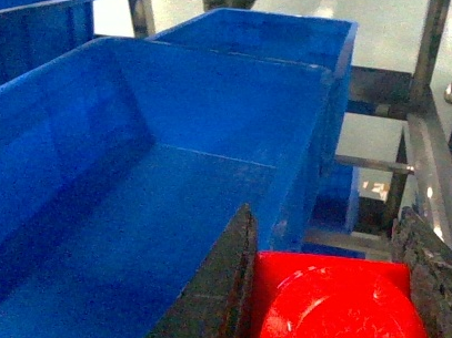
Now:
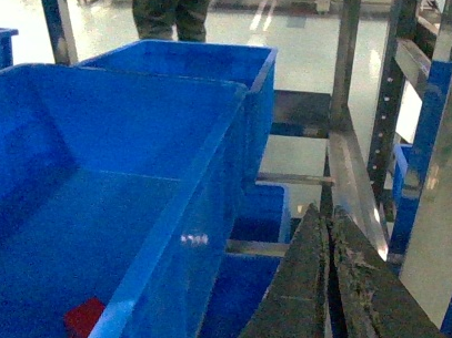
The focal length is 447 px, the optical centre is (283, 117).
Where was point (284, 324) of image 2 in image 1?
on the gripper
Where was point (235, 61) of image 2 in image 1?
[313, 35]
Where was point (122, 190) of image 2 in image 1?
[199, 169]
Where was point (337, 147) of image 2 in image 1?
[415, 132]
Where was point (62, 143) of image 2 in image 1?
[142, 117]
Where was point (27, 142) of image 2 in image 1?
[109, 115]
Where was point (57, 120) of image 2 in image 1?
[137, 94]
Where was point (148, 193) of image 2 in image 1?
[224, 174]
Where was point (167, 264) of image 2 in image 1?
hidden
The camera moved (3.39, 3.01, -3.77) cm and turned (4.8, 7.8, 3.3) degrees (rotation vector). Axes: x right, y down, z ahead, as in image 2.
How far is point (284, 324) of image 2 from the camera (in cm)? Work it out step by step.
Same point in image 1: it moves with the camera, so can't triangulate
Estimated depth ≈ 6.7 cm
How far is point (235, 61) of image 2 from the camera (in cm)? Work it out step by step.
Same point in image 1: (313, 35)
Lens distortion: small
Corrected for the turn = (313, 35) rotated by (-4.8, -7.8, -3.3) degrees = (248, 73)
Shift in x = 248 - 235 = 13 px
Pixels from centre = 248 - 283 = -35 px
Depth = (focal length * move right - pixels from centre * move ahead) / shift = (447 * 3.39 - (-35) * (-3.77)) / 13 = (1515.33 - 131.95) / 13 = 1383.38 / 13 = 106.4 cm
